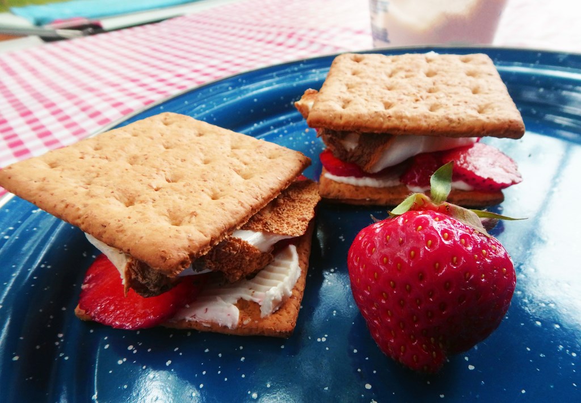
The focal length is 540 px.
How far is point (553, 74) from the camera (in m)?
0.206
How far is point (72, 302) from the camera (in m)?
0.145
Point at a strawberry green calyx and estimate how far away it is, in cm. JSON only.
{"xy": [443, 206], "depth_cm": 11.6}
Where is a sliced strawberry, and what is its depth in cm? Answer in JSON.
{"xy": [133, 304], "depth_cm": 13.9}
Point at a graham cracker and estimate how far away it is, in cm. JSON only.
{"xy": [416, 96], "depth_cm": 16.2}
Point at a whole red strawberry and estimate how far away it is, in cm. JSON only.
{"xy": [429, 281], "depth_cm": 10.7}
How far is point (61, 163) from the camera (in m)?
0.149
